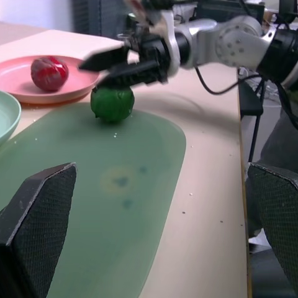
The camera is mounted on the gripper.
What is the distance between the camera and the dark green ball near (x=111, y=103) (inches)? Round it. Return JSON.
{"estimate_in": 13}
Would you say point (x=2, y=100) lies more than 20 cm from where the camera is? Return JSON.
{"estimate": true}
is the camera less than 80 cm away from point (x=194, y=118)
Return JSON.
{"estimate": true}
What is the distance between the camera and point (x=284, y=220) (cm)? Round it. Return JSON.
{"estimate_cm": 8}
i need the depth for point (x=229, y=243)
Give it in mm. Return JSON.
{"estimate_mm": 219}
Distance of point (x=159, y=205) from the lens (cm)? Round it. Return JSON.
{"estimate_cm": 24}
